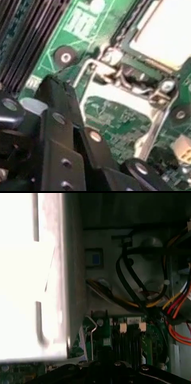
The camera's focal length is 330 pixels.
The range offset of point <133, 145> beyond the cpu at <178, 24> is 4.1 centimetres.
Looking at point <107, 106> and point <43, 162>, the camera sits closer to point <43, 162>.
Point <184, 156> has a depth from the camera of 20.1 centimetres.
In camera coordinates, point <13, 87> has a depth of 17.0 centimetres.
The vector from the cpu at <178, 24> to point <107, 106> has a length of 5.6 centimetres.
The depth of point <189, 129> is 20.5 centimetres.
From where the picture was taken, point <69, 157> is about 9.6 centimetres away.
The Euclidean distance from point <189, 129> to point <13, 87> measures 10.7 centimetres.
